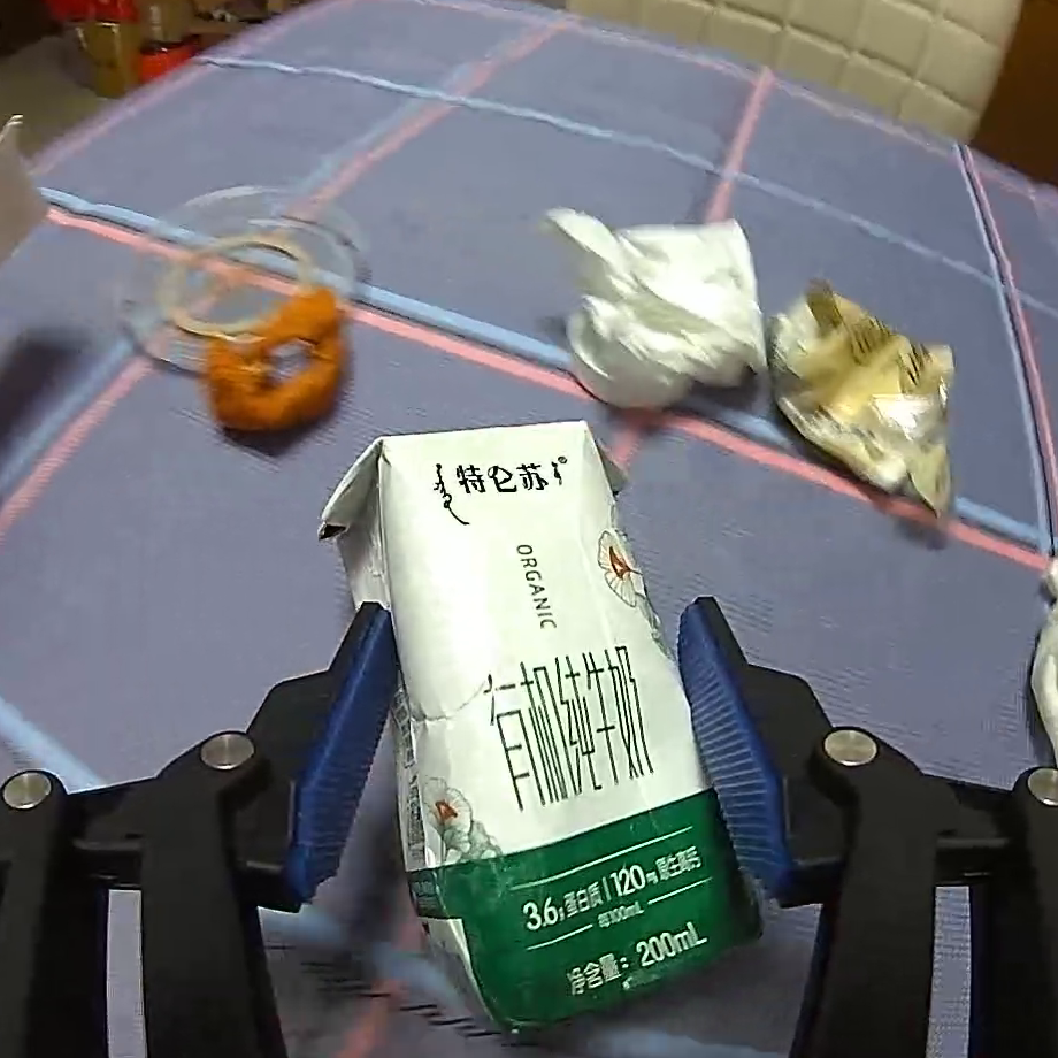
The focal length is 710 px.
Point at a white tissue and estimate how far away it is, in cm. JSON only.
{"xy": [668, 315], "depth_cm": 19.5}
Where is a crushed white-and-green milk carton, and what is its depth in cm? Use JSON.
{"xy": [567, 844], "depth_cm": 8.9}
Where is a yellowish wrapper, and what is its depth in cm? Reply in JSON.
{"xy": [867, 393], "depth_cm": 19.8}
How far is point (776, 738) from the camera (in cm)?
8.0
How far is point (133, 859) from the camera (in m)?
0.06
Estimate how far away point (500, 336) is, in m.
0.22
